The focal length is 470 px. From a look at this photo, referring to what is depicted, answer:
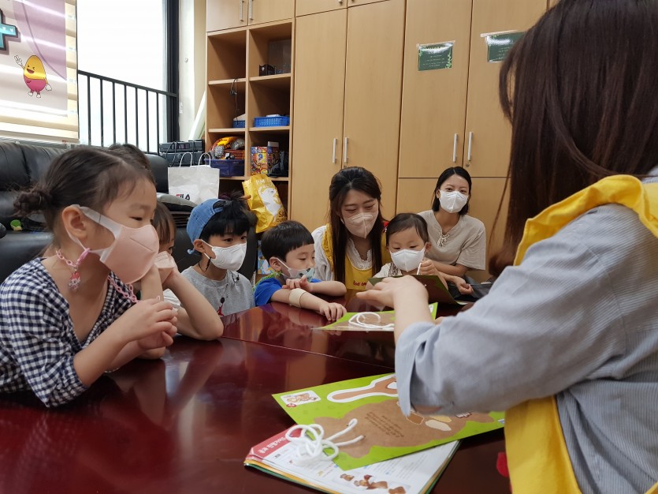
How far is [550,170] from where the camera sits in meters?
0.54

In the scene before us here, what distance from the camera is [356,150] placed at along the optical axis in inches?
129

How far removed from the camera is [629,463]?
417mm

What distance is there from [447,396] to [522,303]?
12 centimetres

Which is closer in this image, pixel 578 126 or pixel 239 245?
pixel 578 126

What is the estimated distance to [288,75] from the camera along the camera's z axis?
3523mm

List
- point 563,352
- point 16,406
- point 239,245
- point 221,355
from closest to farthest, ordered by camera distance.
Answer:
point 563,352 → point 16,406 → point 221,355 → point 239,245

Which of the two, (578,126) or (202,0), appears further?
(202,0)

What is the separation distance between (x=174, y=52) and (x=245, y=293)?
364 centimetres

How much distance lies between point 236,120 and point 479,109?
2.04 m

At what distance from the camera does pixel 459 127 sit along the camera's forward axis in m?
2.92

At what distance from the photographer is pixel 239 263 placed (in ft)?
5.13

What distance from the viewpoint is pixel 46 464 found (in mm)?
507

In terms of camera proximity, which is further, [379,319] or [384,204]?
[384,204]

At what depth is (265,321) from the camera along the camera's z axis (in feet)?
3.86

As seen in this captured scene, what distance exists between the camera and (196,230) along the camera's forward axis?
156 centimetres

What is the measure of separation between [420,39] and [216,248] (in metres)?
2.21

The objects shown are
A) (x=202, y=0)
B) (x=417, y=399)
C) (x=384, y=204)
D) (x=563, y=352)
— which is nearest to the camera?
(x=563, y=352)

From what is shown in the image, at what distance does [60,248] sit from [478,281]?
245cm

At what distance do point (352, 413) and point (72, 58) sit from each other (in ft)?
13.0

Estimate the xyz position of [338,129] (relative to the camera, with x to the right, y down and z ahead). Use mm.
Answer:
(67, -841, 3359)

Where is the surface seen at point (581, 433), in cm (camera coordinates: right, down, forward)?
(24, 17, 44)

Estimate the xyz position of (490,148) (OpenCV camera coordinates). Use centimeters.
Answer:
(98, -59, 284)
